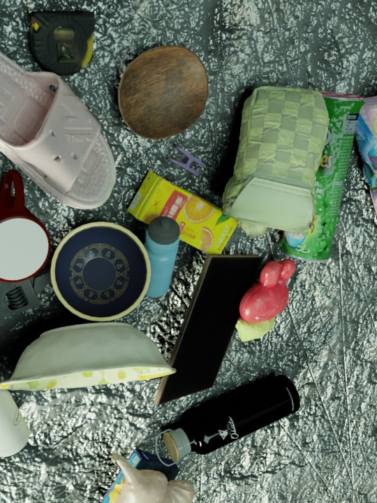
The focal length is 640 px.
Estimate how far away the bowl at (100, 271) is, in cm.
74.8
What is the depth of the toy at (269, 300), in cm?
90.2
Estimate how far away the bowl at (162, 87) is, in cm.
72.7
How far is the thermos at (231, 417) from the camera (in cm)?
94.9
